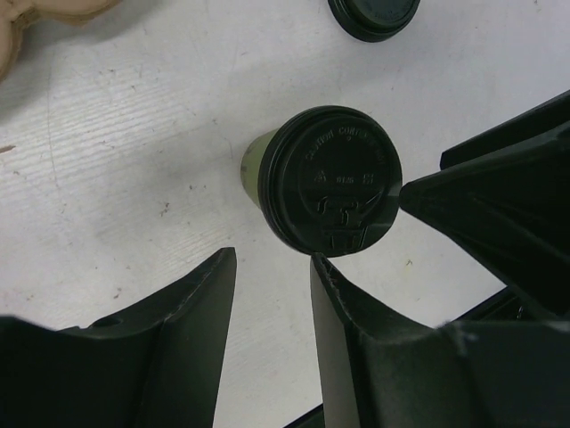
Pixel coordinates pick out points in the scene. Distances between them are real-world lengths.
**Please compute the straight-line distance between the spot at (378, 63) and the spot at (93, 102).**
Close to 9.7 inches.

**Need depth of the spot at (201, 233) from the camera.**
Somewhere near 11.7 inches.

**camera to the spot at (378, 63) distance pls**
I'd say 12.8 inches.

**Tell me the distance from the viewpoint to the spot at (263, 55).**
Roughly 11.3 inches from the viewpoint.

